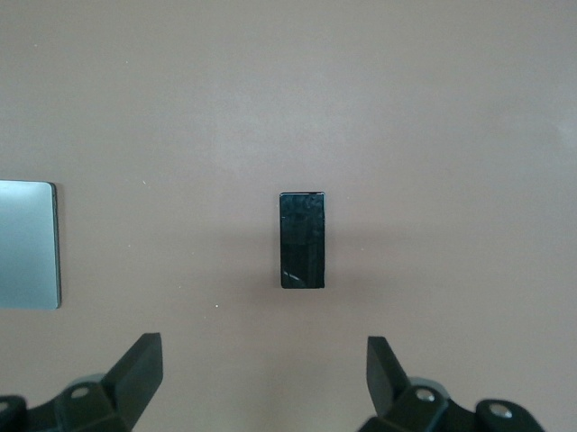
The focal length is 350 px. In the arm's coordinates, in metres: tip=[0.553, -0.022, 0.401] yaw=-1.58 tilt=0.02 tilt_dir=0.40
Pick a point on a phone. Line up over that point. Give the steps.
Phone: at (302, 238)
Spot straight below the gripper: (283, 229)
Offset right in the picture ≈ 0.030 m
Offset up in the picture ≈ -0.015 m
Picture right, in the arm's axes = (cos(yaw), sin(yaw)) = (cos(-1.58), sin(-1.58)) = (-0.009, -1.000)
Picture up, in the arm's axes = (-sin(yaw), cos(yaw)) = (1.000, -0.009)
Move = offset right × picture right + offset up × picture up = 0.030 × (-0.009, -1.000) + (-0.015) × (1.000, -0.009) = (-0.015, -0.030) m
Goal = tip + move = (0.553, -0.022) + (-0.015, -0.030) = (0.538, -0.052) m
Length of the move = √((-0.015)² + (-0.030)²) = 0.034 m
Lined up before the move (within 0.02 m)? 0.034 ≥ 0.02, so no
